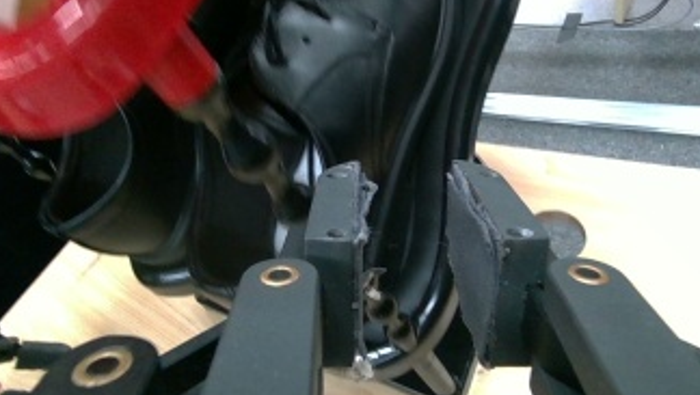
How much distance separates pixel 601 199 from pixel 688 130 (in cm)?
97.1

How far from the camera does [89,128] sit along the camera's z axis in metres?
0.33

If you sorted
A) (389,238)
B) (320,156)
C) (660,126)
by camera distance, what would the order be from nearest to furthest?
1. (389,238)
2. (320,156)
3. (660,126)

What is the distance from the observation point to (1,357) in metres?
0.42

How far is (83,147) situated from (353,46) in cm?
20.4

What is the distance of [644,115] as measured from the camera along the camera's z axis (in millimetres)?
1156

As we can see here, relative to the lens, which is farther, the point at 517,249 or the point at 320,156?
the point at 320,156

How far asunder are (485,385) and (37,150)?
1.117 feet

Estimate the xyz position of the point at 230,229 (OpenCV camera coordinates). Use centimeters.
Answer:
(-8.0, 2.1, 32.0)

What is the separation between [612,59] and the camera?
130.2cm

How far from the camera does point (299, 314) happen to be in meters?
0.06

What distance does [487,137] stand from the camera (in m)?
1.32

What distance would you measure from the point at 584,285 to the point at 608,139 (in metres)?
1.27

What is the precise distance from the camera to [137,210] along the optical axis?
0.952ft

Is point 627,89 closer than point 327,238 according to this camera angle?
No

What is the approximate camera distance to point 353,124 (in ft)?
0.87

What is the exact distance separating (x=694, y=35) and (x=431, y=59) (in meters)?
1.40

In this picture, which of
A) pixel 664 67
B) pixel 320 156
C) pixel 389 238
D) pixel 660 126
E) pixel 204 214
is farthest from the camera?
pixel 664 67

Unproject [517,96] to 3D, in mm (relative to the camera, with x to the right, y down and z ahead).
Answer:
(496, -301, 1359)

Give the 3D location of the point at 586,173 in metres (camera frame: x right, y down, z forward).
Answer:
(0.196, -0.020, 0.381)

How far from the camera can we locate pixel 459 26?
0.26 meters

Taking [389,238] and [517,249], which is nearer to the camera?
[517,249]

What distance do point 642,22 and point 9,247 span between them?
1.84 metres
